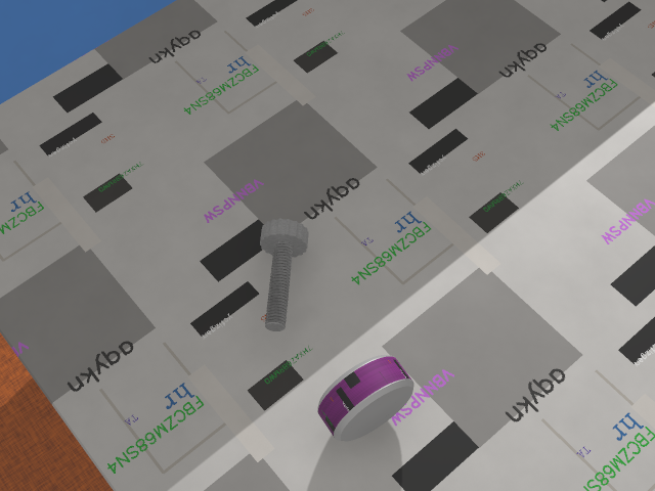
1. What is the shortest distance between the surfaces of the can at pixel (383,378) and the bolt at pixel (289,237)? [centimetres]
9
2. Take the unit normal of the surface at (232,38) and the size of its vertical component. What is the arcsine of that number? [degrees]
90
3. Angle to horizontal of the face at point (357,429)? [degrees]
90
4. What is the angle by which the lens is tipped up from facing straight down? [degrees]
31
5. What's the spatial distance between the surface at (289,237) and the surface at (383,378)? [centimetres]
19
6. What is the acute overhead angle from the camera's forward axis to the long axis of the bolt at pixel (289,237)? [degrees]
7
